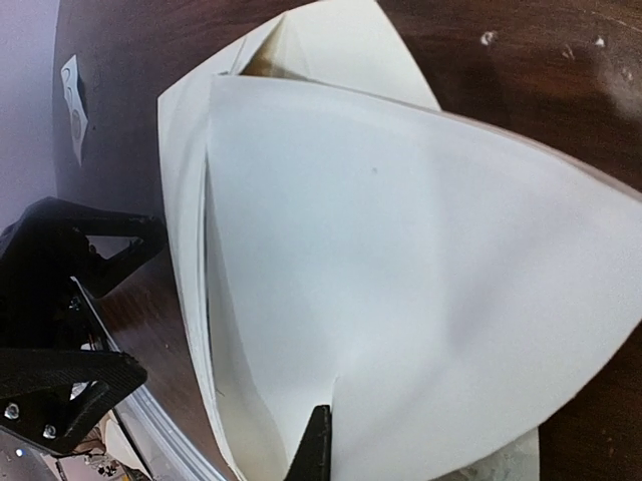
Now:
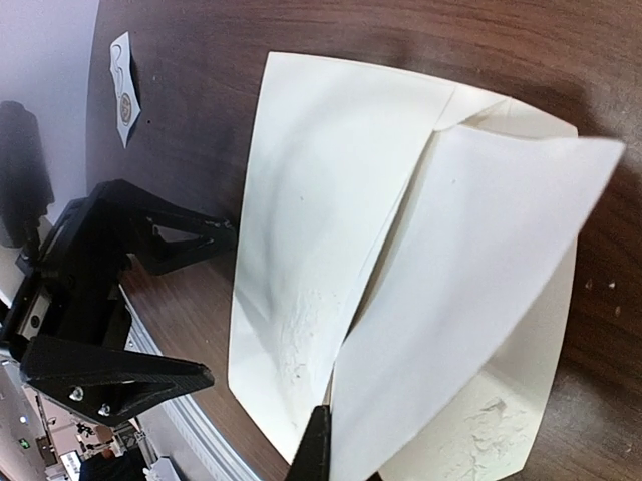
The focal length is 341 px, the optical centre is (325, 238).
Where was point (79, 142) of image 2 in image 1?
[50, 184]
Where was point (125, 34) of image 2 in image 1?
[73, 57]
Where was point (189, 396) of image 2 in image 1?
[170, 422]
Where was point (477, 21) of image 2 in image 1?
out of view
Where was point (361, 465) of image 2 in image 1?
on the gripper
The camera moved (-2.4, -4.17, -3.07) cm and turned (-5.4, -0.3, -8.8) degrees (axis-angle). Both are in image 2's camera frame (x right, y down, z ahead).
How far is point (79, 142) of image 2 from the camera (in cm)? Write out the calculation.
Same point in image 1: (50, 184)
Lens distortion: too large to triangulate
Depth by eye ≈ 48.9 cm
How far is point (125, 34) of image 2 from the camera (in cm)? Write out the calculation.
Same point in image 1: (73, 57)
Lens distortion: too large to triangulate
Depth by eye ≈ 27.2 cm
